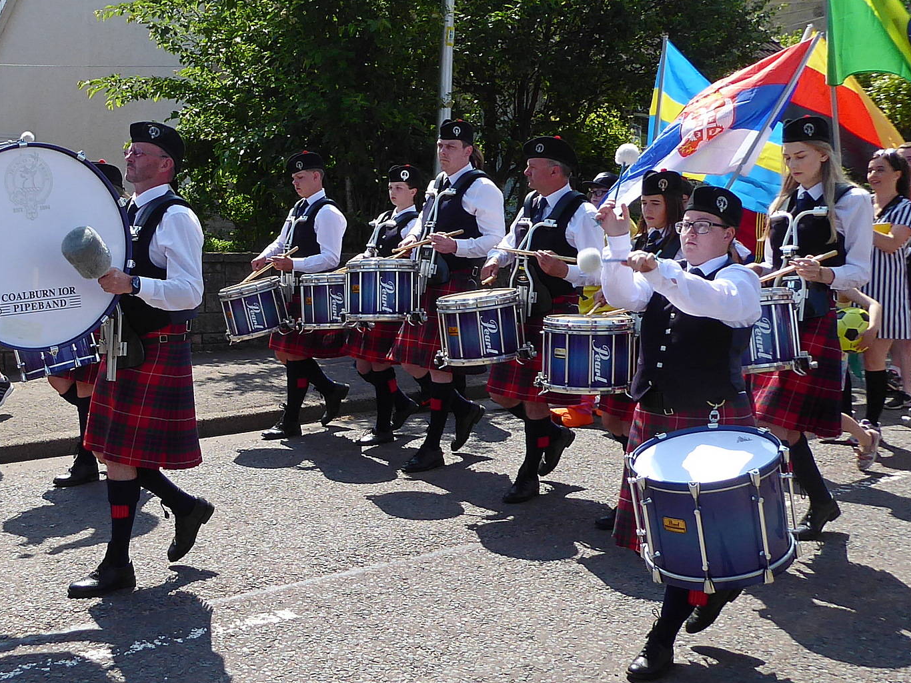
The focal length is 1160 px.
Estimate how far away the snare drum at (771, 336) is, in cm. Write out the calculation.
Edges: (775, 287), (775, 371)
Real size ≈ 35.1 cm
Size in the image = 371 - 287 = 84 px
Distance from the camera = focal length * real size / size in the image = 1160 * 35.1 / 84 = 484.7 cm
